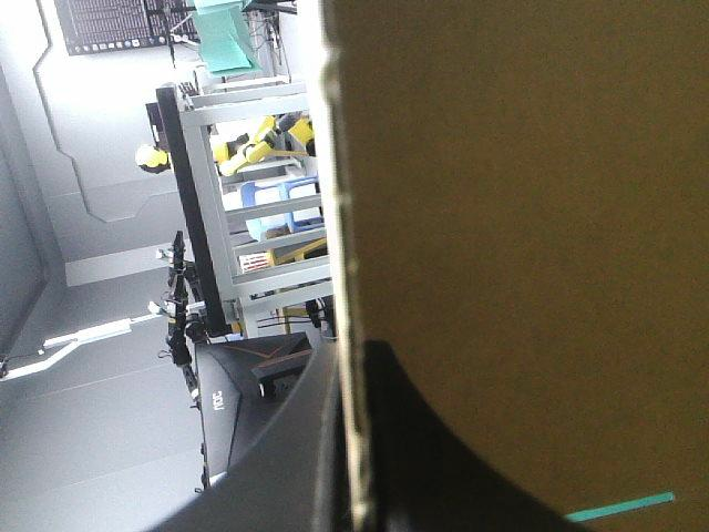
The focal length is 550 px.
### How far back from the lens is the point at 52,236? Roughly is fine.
5.3 meters

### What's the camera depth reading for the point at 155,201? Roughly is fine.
5.4 meters

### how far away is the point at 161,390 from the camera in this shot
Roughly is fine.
3.6 meters

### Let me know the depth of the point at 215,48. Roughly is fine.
3.5 meters

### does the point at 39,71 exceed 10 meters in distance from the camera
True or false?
false

